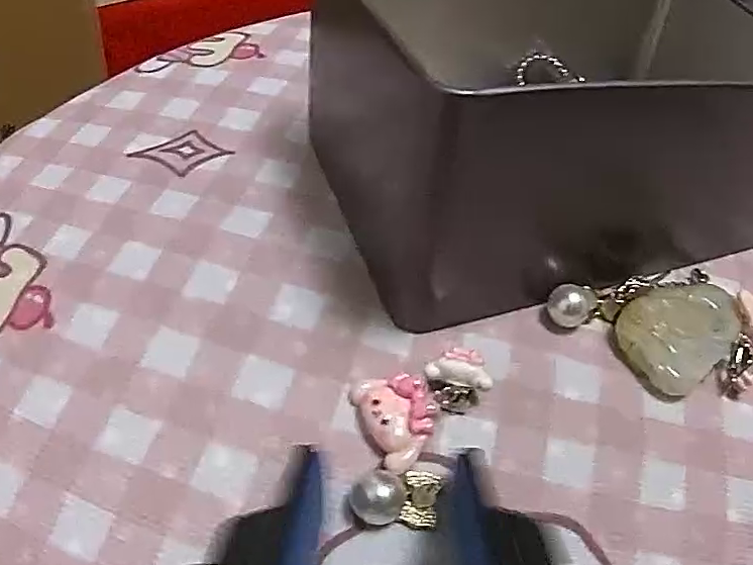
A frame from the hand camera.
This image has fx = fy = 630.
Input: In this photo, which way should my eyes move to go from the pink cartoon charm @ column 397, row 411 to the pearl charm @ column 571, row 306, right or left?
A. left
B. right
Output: B.
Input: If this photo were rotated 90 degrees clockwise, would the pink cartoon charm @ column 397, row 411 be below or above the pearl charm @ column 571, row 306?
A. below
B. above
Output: B.
